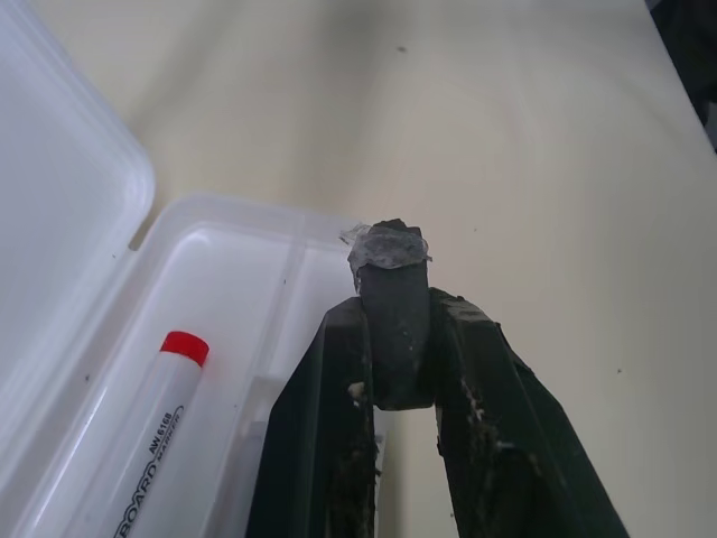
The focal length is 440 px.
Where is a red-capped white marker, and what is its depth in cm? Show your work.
Pixel: (108, 512)
Edge pixels: (121, 431), (165, 454)
Apparent size = √((165 - 121)² + (454 - 431)²) = 50 px
Real size ≈ 1.5 cm
Depth = focal length · real size / apparent size = 440 · 1.5 / 50 = 13.2 cm
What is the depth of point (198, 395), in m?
0.15
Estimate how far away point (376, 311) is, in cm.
8.3
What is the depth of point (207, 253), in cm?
17.6
